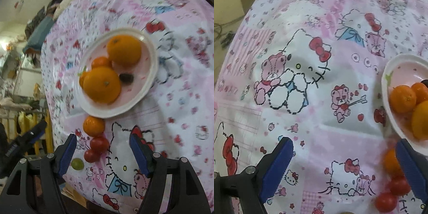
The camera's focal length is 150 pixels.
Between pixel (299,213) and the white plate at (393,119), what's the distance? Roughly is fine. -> 0.18 m
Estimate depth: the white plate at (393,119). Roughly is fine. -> 0.19 m
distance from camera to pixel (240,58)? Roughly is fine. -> 0.24 m
